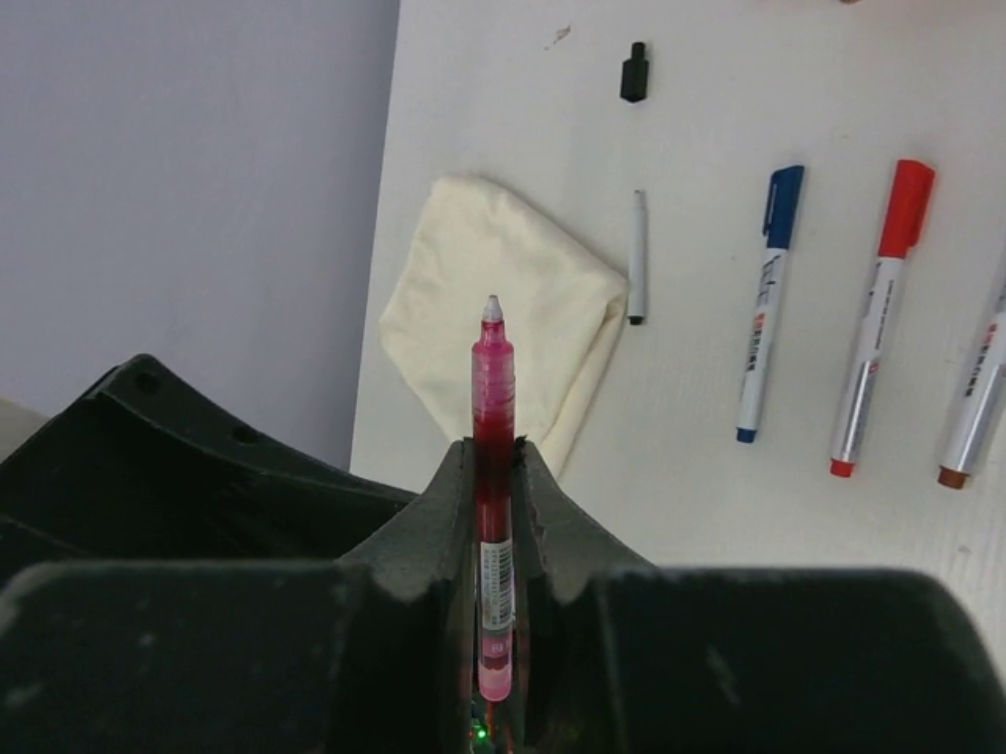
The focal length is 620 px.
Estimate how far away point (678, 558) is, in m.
0.350
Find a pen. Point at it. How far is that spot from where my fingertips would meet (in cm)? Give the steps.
Where the fingertips would meet: at (495, 448), depth ≈ 14.9 cm
Pen: at (914, 179), depth ≈ 25.6 cm
Forward = object depth − fingertip depth = 25.6 − 14.9 = 10.7 cm
Right of the fingertips ≈ 17.5 cm
Down from the fingertips ≈ -10.1 cm
Total distance = √(forward² + right² + down²) = √(10.7² + 17.5² + (-10.1)²) = 22.9 cm
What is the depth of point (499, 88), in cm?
49.9
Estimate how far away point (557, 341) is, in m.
0.412
